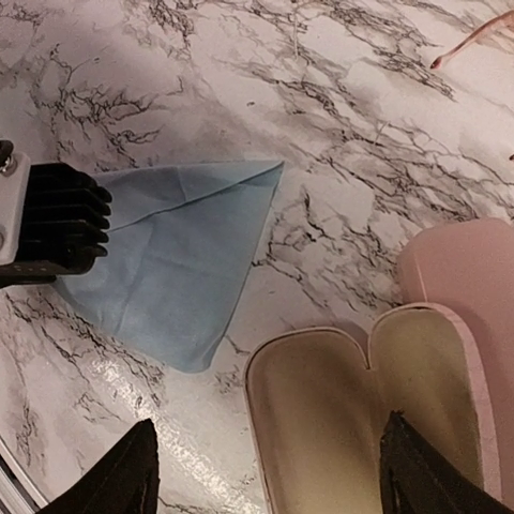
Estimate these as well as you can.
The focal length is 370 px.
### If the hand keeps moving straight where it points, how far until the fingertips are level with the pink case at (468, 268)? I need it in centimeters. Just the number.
7.9

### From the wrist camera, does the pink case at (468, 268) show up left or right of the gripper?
right

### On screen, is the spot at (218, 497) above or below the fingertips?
below

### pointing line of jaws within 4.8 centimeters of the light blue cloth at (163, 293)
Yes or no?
no

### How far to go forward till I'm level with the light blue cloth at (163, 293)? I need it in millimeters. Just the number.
109

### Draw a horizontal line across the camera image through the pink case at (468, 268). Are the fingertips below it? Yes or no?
yes

